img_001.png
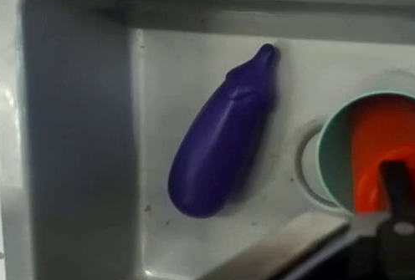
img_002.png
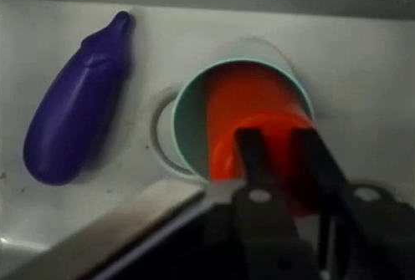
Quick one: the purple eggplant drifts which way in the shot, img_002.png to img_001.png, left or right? Right.
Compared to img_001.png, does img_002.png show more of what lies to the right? Yes.
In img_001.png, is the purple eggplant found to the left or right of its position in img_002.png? Right.
